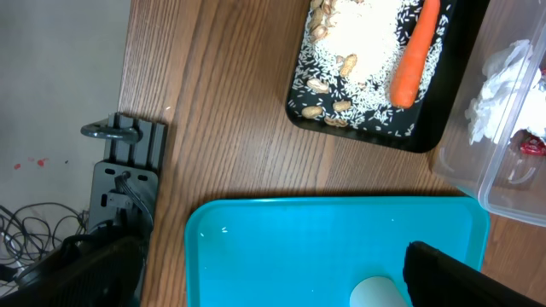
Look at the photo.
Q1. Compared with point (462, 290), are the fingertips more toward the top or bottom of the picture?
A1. Top.

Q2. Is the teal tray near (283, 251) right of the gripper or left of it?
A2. Right.

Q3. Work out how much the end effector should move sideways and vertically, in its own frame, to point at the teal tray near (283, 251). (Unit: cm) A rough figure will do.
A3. Right 1 cm, down 21 cm.

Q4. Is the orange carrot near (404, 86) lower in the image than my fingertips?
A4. No.

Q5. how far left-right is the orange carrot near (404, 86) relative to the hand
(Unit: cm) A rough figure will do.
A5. Right 15 cm.

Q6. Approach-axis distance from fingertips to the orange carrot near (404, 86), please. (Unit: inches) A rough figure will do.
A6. Roughly 10 in.

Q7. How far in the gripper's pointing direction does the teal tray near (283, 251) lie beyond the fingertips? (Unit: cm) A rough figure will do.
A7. Roughly 21 cm.

